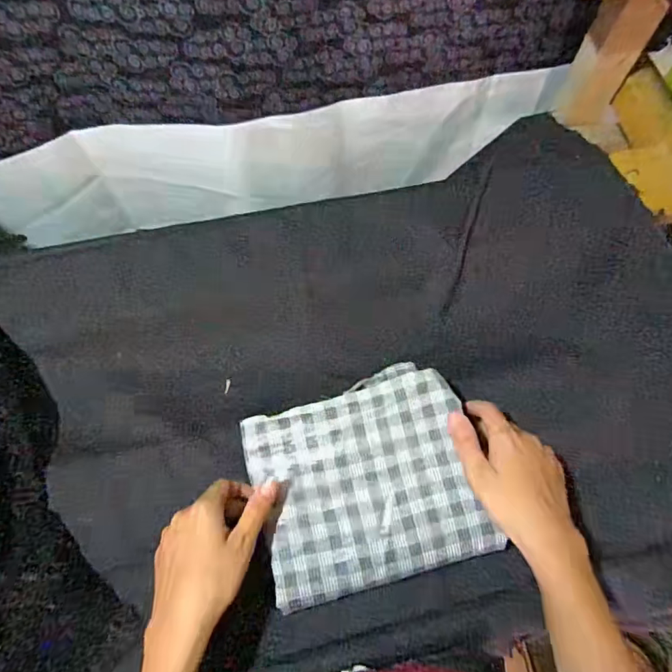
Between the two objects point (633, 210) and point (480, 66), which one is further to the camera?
point (480, 66)

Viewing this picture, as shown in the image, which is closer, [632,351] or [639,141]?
[632,351]

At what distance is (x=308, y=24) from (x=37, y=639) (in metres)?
0.654

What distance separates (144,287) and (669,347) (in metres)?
0.574

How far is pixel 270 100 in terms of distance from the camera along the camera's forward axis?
626mm

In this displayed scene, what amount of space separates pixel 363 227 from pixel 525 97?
0.385 metres

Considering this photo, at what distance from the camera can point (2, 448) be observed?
0.434 m

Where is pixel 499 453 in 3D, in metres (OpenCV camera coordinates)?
(0.129, 0.094, 0.387)

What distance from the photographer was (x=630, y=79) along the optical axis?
63.7cm

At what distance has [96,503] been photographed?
0.451m

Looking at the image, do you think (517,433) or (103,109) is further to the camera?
(103,109)

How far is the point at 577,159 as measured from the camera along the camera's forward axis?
58.9cm

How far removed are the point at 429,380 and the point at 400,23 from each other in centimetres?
43.2

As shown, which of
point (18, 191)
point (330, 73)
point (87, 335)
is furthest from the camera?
point (18, 191)

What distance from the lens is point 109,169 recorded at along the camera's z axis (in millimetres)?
717

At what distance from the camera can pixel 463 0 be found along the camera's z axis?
0.570 metres

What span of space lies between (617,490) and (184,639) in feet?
1.391

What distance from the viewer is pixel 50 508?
1.416 feet

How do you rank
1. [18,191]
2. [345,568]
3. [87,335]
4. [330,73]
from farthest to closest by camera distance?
[18,191] → [330,73] → [87,335] → [345,568]

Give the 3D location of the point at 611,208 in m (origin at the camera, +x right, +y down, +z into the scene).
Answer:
(0.316, -0.146, 0.568)

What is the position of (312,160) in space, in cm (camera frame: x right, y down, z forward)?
(-3.7, -26.8, 74.2)

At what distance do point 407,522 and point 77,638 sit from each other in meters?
0.294

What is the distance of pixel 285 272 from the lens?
0.561 meters
